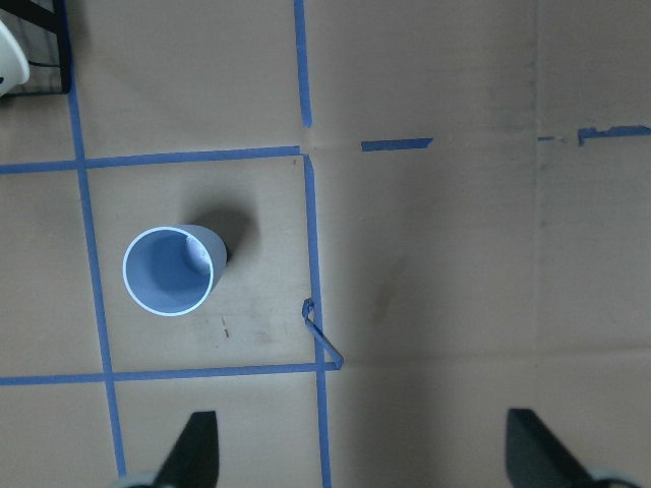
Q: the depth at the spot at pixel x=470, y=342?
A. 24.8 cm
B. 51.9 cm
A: B.
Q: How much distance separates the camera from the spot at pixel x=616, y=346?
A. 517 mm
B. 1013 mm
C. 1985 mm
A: A.
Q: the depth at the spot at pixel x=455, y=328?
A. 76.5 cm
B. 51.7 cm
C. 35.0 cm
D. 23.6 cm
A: B.
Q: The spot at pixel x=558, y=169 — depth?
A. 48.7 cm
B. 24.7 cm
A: A.
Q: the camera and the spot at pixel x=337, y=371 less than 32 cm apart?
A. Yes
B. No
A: B.
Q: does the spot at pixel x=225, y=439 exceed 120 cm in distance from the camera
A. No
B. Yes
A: A.
